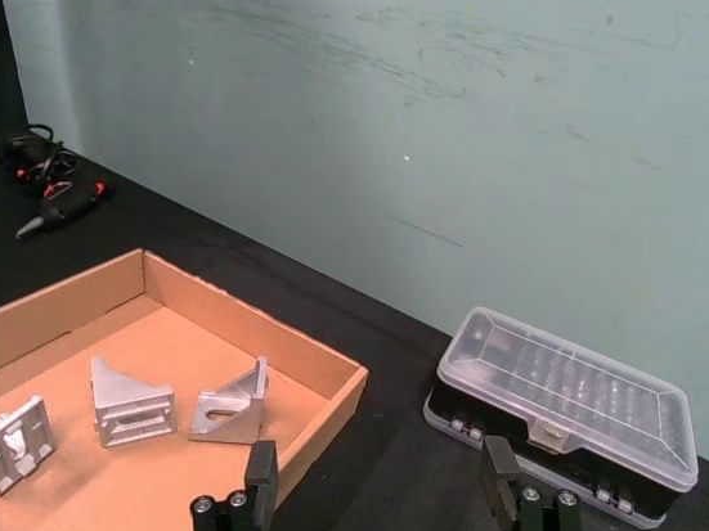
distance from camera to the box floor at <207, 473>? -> 0.274 m
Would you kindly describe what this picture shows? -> An open cardboard box holding metal brackets and a clear-lidded plastic case sit on a black surface in front of a pale blue-green wall, with black gripper fingers at the bottom edge and a dark tool with a cable in the background.
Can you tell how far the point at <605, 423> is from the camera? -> 0.306 m
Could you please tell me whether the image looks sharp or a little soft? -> The image looks a little soft, with fine details not very crisp.
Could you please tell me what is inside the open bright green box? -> The box is actually brown cardboard; it holds metal brackets.
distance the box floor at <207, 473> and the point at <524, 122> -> 0.505 m
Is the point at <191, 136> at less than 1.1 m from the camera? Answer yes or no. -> Yes
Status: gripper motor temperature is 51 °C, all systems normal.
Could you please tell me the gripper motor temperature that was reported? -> 51 °C
